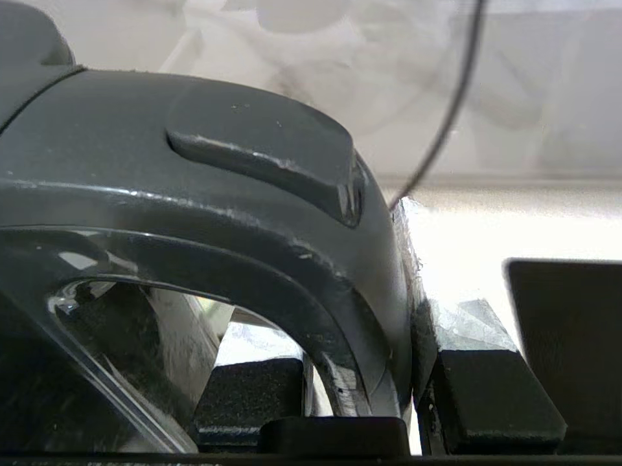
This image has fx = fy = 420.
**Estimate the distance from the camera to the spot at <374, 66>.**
13.4 inches or so.

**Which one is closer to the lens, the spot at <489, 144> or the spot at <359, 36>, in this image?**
Should be the spot at <359, 36>.

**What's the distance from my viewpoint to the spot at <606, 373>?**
Depth: 13.4 inches.

